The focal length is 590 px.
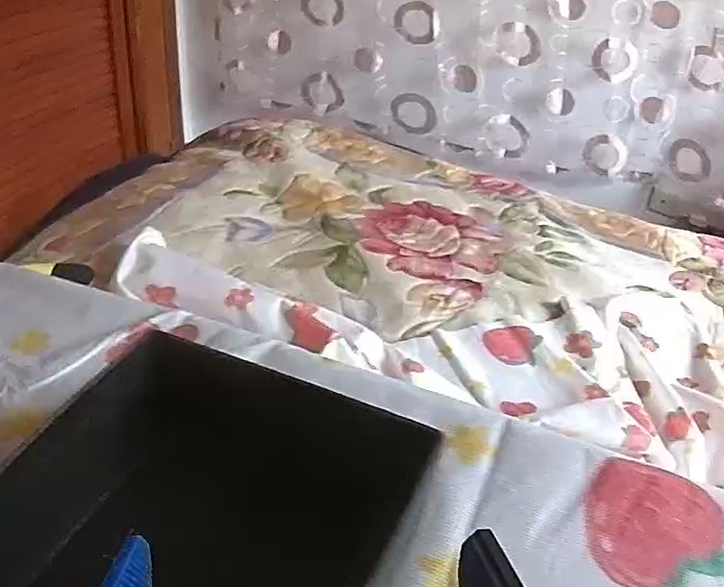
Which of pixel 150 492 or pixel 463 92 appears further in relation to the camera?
pixel 463 92

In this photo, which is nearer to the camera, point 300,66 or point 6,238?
point 6,238

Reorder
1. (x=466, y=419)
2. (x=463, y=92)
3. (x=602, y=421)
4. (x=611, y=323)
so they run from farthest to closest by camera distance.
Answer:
(x=463, y=92) → (x=611, y=323) → (x=602, y=421) → (x=466, y=419)

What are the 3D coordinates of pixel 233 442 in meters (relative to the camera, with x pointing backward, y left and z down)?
(-0.228, 0.051, 0.059)

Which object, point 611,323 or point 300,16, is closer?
point 611,323

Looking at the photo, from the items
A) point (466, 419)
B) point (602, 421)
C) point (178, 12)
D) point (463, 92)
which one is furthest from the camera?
point (178, 12)

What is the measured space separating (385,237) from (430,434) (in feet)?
2.69

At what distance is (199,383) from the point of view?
0.23 metres

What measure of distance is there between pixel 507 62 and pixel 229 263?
1314 millimetres

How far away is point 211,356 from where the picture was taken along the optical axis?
0.723 feet

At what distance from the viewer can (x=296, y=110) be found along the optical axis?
2.09m

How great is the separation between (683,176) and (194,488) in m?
1.93

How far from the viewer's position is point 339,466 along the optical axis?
8.33 inches

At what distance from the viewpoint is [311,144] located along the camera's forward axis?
1.27m

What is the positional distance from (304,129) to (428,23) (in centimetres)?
77.5

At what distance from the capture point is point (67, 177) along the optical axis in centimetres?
107.3

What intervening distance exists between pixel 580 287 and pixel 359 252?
0.36 m

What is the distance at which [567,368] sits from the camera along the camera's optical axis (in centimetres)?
72.5

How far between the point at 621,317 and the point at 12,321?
823mm

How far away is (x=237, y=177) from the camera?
43.81 inches

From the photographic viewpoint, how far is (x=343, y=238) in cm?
98.2

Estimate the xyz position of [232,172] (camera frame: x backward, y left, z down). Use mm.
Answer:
(-1123, 247, -241)

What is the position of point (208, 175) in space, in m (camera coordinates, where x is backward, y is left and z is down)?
(-1.109, 0.291, -0.235)
